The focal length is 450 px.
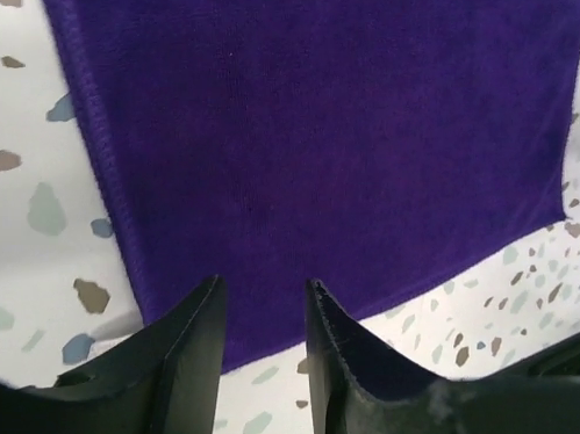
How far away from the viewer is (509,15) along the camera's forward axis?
0.242 m

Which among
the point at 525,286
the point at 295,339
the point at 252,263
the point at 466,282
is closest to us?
the point at 252,263

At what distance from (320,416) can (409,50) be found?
7.30 inches

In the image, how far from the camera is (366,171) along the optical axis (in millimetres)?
230

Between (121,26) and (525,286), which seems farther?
(525,286)

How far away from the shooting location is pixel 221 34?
173 millimetres

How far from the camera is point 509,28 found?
0.245 metres

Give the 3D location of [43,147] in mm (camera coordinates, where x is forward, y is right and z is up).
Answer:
(162, -89, 25)

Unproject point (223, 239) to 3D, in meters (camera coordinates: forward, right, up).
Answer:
(0.205, -0.030, -0.010)

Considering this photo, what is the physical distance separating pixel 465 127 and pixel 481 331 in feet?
0.590

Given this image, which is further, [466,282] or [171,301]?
[466,282]

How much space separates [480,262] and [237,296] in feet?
0.620

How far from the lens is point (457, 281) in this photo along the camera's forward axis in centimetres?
31.5

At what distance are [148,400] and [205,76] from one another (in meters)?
0.140

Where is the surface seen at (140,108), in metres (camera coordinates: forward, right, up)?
(0.169, -0.056, 0.041)

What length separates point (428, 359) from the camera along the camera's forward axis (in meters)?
0.331

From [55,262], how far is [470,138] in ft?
0.725

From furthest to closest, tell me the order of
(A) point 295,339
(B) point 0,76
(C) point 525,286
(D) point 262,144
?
(C) point 525,286 > (A) point 295,339 > (D) point 262,144 > (B) point 0,76

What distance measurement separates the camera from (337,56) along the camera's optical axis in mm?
200

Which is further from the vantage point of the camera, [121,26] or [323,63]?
[323,63]

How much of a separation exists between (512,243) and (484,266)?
2.8 cm

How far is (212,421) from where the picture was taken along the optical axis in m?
0.117

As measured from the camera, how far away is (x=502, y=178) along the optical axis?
28.8 cm
